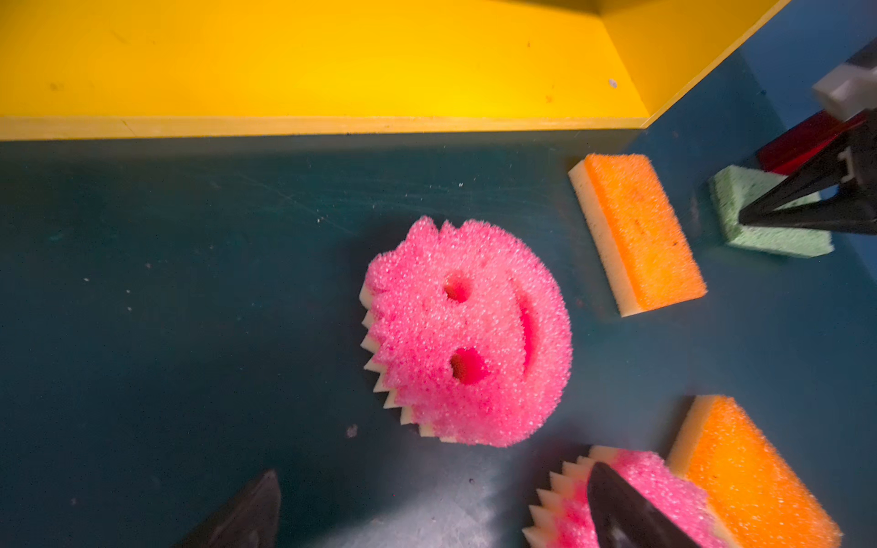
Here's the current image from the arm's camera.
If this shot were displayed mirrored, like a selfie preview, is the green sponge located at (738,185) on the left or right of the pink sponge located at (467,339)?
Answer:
Left
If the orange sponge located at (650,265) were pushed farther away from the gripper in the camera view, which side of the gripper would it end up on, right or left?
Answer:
Right
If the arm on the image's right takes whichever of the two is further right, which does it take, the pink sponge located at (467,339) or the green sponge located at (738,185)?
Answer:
The green sponge
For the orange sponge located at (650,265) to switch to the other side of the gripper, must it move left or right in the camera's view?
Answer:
Left
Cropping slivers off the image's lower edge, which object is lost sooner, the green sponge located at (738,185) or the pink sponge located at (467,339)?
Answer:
The pink sponge
